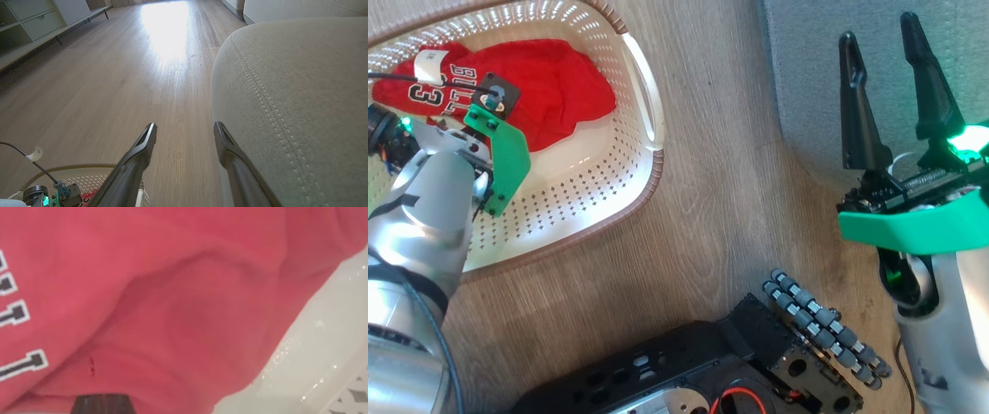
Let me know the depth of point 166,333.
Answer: 12.5 cm
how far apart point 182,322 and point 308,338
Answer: 7.3 cm
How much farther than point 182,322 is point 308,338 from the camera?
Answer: 4.4 cm
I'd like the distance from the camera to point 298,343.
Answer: 17.1 cm
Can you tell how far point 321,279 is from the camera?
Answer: 15.9 cm
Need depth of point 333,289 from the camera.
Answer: 16.7 cm
